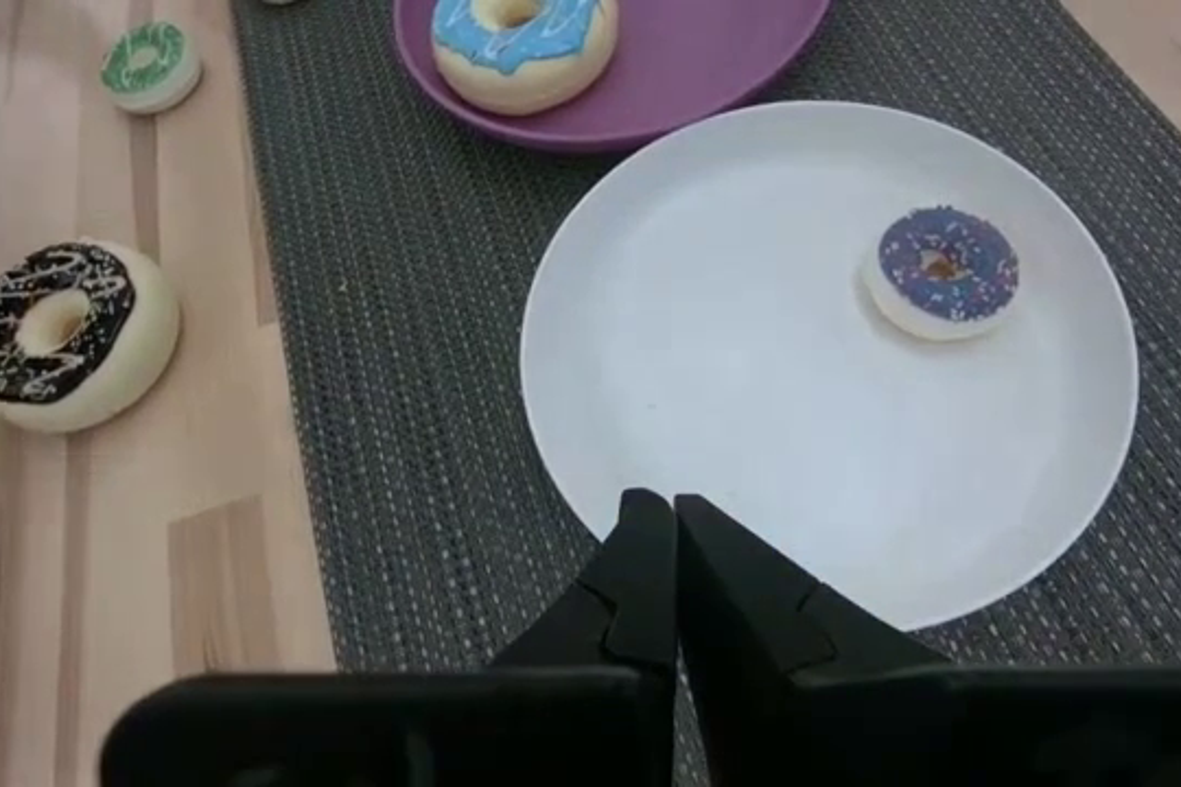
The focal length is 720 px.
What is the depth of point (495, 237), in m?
0.300
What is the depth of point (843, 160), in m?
0.274
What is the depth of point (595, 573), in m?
0.077
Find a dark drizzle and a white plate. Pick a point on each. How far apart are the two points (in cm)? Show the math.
Dark drizzle: pixel (25, 379), depth ~ 27.2 cm
White plate: pixel (915, 457), depth ~ 23.4 cm
Offset across the image ~ 32.6 cm
Depth offset = 27.2 - 23.4 = 3.8 cm
Total distance = sqrt(offset across the image**2 + depth offset**2) = sqrt(32.6**2 + 3.8**2) = 32.8 cm
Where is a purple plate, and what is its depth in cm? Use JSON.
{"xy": [705, 51], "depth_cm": 31.3}
